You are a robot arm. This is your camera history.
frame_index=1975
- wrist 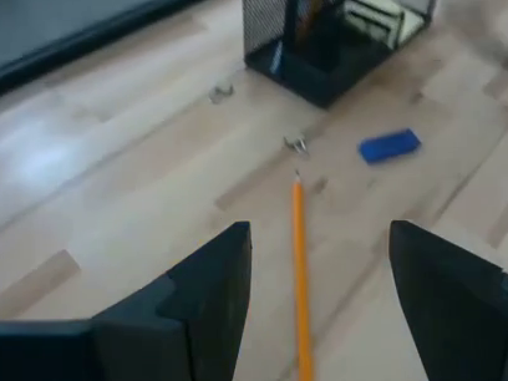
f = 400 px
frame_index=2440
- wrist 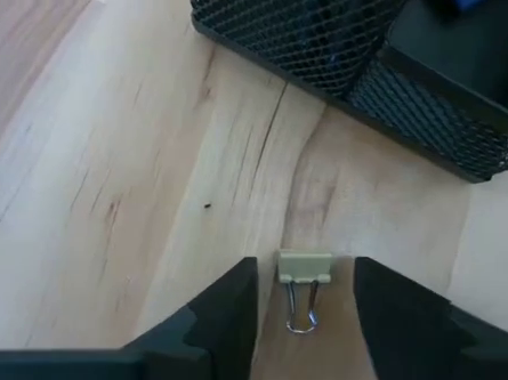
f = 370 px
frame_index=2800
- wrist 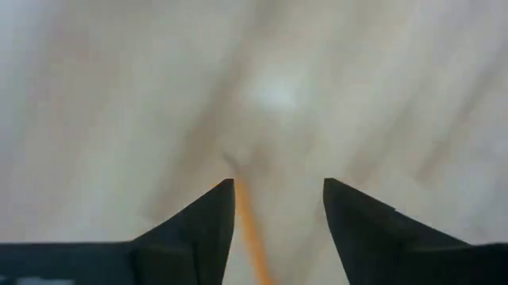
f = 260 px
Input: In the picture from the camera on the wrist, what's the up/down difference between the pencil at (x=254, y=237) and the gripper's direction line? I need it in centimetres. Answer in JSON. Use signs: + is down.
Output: {"down_cm": 6.8}
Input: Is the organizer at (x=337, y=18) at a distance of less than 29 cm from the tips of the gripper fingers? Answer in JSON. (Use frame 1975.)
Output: {"value": false}
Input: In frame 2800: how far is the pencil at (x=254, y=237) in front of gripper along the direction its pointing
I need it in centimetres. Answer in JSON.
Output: {"value_cm": 5.3}
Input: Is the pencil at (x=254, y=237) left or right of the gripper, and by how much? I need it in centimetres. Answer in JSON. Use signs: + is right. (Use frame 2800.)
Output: {"right_cm": -1.2}
